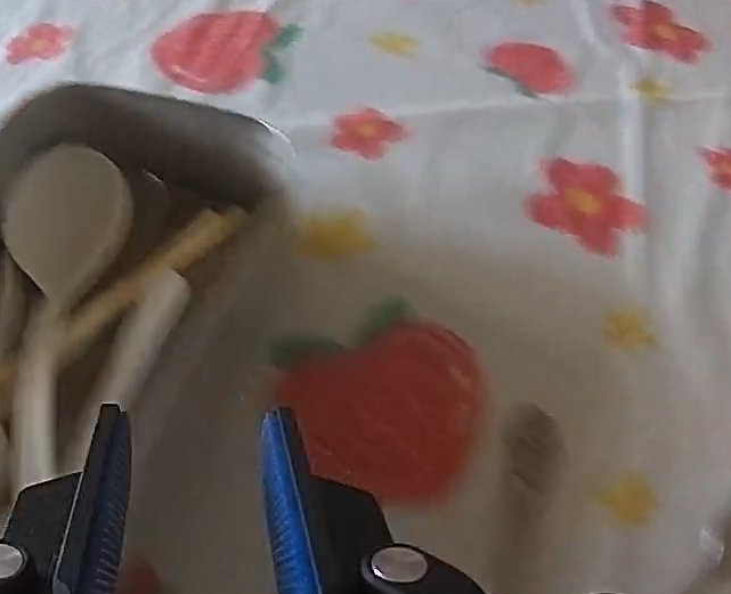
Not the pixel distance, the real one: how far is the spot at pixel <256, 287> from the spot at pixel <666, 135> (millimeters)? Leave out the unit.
232
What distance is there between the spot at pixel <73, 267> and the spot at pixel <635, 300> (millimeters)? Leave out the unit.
231
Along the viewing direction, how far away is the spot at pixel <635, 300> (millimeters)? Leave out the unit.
283
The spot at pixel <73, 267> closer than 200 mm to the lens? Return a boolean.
False
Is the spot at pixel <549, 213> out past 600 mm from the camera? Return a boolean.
False
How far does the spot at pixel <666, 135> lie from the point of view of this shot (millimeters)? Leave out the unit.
345
